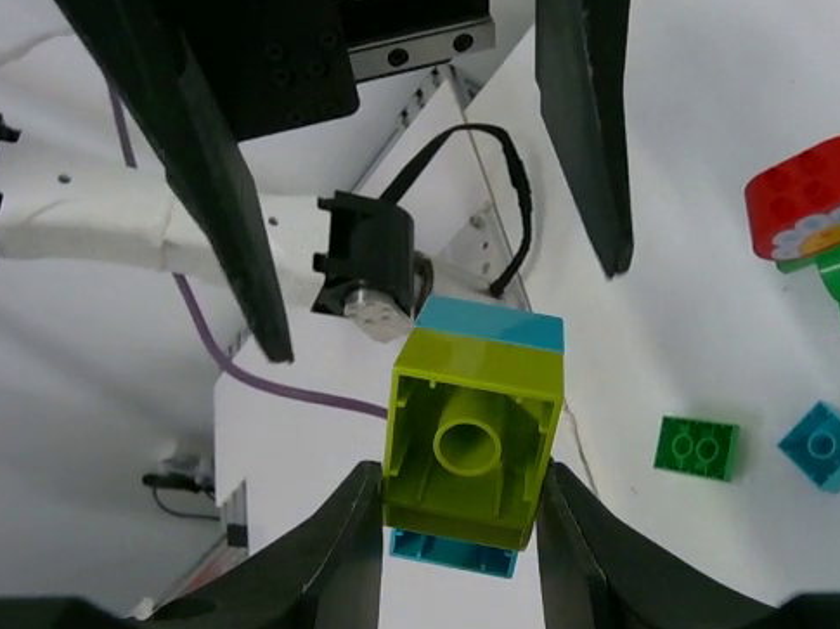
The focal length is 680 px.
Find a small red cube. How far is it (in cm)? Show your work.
Location: (827, 196)
Edges: (800, 155), (836, 243)
Span in the image = √((836 − 800)² + (243 − 155)²) = 95 px
Real span ≈ 4.5 cm
Distance = focal length × real span ÷ span in the image = 680 × 4.5 ÷ 95 = 32.2 cm
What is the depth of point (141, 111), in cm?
14.4
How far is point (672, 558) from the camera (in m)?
0.09
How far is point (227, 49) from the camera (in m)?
0.18
